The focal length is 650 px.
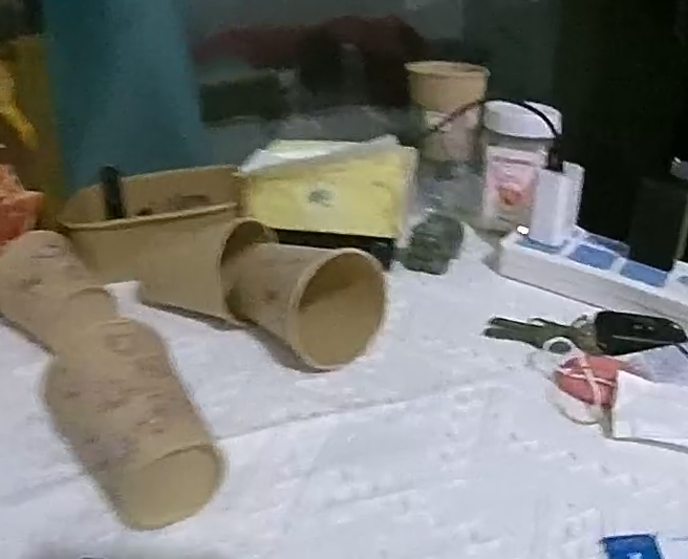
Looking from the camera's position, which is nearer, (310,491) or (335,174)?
(310,491)

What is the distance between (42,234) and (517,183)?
0.383 m

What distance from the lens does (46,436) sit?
13.42 inches

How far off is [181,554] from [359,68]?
889 mm

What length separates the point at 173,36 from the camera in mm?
515

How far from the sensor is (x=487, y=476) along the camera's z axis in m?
0.305

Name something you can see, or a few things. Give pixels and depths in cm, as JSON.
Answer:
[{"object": "white tablecloth", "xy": [382, 487], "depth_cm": 30.1}, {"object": "power strip", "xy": [623, 277], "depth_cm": 43.7}, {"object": "tissue box", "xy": [329, 188], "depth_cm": 47.6}]

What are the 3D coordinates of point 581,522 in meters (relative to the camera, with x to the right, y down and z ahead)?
(0.113, 0.111, 0.272)

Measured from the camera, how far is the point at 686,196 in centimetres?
41.8

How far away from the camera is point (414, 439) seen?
0.332m

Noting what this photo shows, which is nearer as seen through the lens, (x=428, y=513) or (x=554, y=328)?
(x=428, y=513)

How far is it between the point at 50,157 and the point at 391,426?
0.354 meters

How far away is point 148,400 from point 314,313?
15.0 cm

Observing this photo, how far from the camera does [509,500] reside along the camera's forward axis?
28.8 centimetres

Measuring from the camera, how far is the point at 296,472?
1.025 ft

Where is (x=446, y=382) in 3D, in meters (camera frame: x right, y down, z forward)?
(0.061, 0.060, 0.377)

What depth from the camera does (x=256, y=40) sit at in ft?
2.917

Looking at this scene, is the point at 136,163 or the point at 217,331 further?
the point at 136,163
